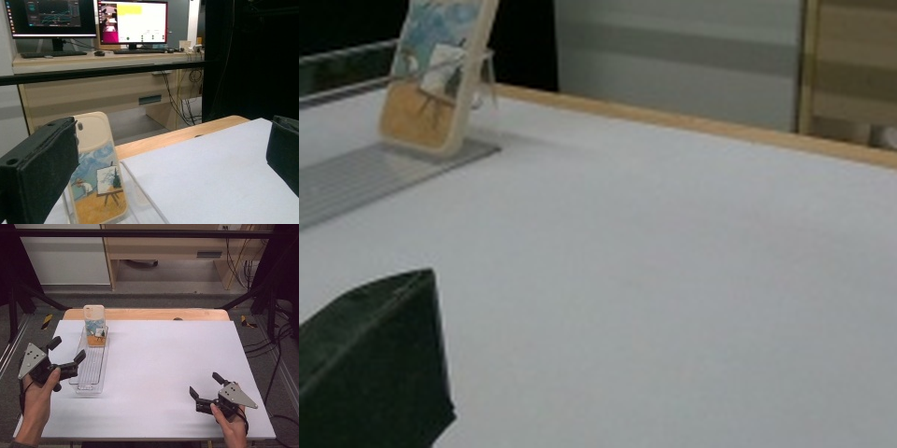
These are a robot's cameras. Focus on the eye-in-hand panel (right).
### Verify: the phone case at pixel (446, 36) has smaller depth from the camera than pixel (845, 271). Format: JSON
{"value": false}

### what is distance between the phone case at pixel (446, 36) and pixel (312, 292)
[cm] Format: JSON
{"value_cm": 22.3}

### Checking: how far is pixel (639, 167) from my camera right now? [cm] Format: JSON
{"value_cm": 45.9}

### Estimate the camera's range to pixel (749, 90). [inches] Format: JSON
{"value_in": 62.4}

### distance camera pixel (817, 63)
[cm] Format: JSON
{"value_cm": 149.0}

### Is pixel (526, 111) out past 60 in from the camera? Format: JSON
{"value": false}

